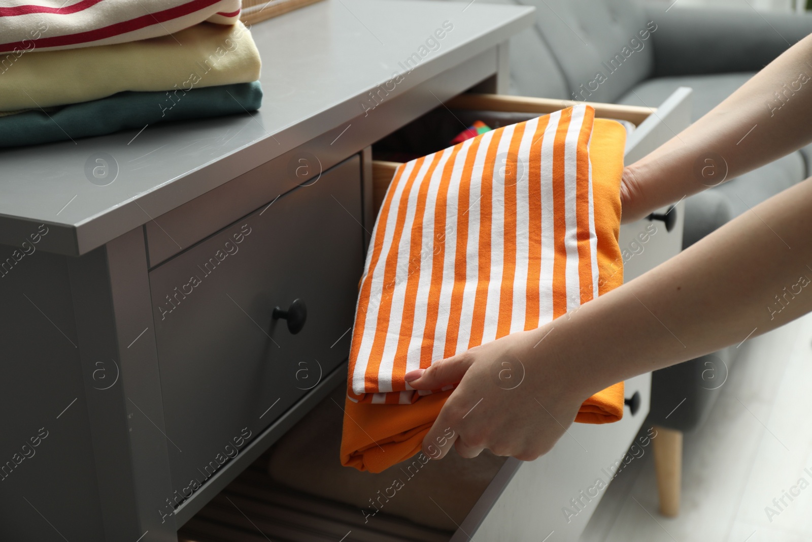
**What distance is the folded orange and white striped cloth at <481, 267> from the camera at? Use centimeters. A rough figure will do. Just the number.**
99

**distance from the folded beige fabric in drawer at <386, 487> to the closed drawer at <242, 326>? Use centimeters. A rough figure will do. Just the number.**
28

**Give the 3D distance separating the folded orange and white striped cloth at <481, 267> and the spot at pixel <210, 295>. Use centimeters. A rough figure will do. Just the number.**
24

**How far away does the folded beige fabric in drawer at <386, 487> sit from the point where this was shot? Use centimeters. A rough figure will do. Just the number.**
117

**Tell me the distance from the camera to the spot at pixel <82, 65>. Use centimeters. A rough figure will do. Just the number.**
93

